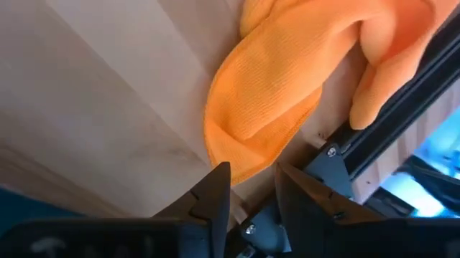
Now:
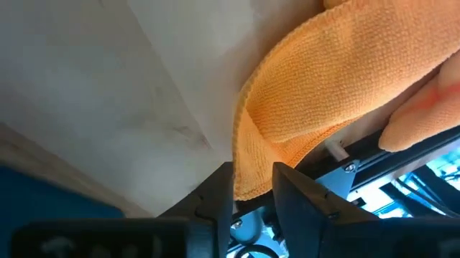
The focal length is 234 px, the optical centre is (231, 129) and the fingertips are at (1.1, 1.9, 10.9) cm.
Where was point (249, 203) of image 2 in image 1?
[255, 206]
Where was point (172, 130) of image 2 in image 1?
[168, 153]
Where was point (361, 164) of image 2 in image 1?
[343, 148]
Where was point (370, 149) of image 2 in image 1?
[344, 131]
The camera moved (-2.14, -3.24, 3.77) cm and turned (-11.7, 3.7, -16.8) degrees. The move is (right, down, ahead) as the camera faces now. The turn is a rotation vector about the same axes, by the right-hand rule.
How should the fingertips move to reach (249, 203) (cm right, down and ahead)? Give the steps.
Match in image 1: (255, 206)
Lens distortion: small
With the camera's turn undone = (255, 206) rotated by (11.7, -3.7, 16.8) degrees = (224, 158)
Parallax in y = 158 - 203 = -45 px
Pixels from centre = 158 - 129 = 29 px
Depth = (focal length * move down - pixels from centre * move ahead) / parallax = (234 * (-3.24) - 29 * 3.77) / (-45) = (-758.16 - 109.33) / (-45) = -867.49 / (-45) = 19.3 cm
Right of the camera = (x - centre x) * depth / focal length = (249 - 231) * 19.3 / 234 = 1.5 cm
Down from the camera = (y - centre y) * depth / focal length = (203 - 129) * 19.3 / 234 = 6.1 cm
From the fingertips = (right, down, depth) - fingertips = (1.5, 6.1, 19.3) - (1.1, 1.9, 10.9) = (0.4, 4.2, 8.4) cm
Would the fingertips close on that exact spot? no
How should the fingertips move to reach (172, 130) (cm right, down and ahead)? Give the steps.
Match in image 1: (168, 153)
Lens distortion: small
With the camera's turn undone = (168, 153) rotated by (11.7, -3.7, 16.8) degrees = (154, 84)
Parallax in y = 84 - 130 = -46 px
Pixels from centre = 84 - 129 = -45 px
Depth = (focal length * move down - pixels from centre * move ahead) / parallax = (234 * (-3.24) - (-45) * 3.77) / (-46) = (-758.16 - (-169.65)) / (-46) = -588.51 / (-46) = 12.8 cm
Right of the camera = (x - centre x) * depth / focal length = (172 - 231) * 12.8 / 234 = -3.2 cm
Down from the camera = (y - centre y) * depth / focal length = (130 - 129) * 12.8 / 234 = 0.1 cm
From the fingertips = (right, down, depth) - fingertips = (-3.2, 0.1, 12.8) - (1.1, 1.9, 10.9) = (-4.3, -1.8, 1.9) cm
Would the fingertips close on that exact spot? no
